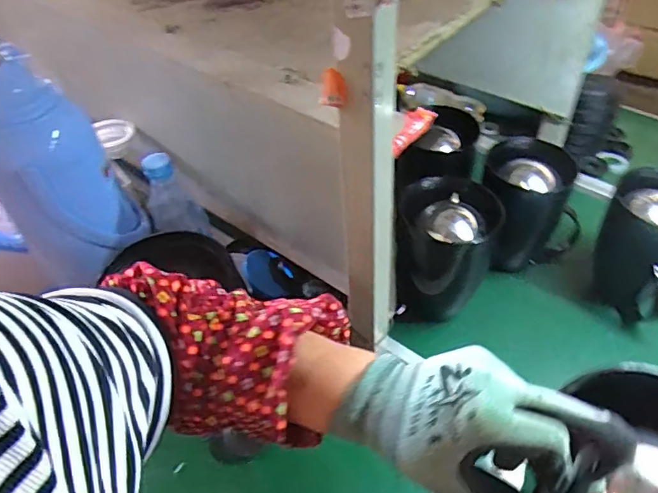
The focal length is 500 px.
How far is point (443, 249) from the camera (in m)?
0.637
